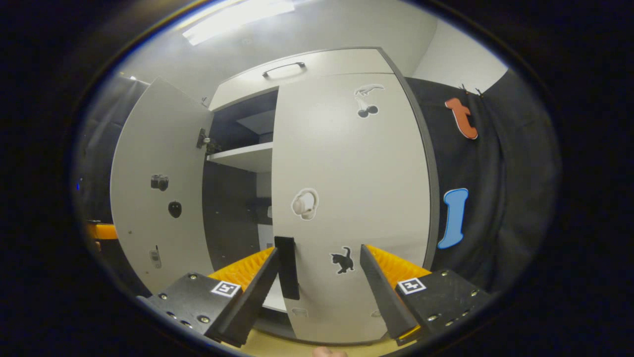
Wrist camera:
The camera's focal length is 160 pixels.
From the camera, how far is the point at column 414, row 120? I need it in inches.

About 8.6 inches.

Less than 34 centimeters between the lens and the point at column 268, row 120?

No.

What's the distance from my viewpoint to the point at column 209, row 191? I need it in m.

About 0.374 meters.

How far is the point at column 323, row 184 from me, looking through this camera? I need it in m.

About 0.249 meters.

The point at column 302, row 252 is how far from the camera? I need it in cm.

About 24.7 centimeters.

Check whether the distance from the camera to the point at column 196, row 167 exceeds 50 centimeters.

No.

